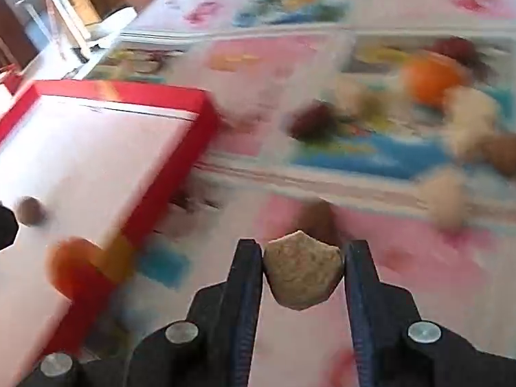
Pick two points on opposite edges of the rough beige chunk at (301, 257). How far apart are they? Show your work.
True span ~ 2.2 cm
Edges: (292, 233), (318, 303)
Span in the image = sqrt((318 - 292)**2 + (303 - 233)**2) = 75 px
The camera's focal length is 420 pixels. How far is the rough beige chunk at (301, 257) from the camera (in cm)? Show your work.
Depth = focal length * true span / span in the image = 420 * 2.2 / 75 = 12.3 cm
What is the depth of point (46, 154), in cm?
32.6
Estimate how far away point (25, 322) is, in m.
0.207
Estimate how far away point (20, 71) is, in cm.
302.4
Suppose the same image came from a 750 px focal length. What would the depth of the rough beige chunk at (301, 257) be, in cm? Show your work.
Depth = focal length * true span / span in the image = 750 * 2.2 / 75 = 22.0 cm
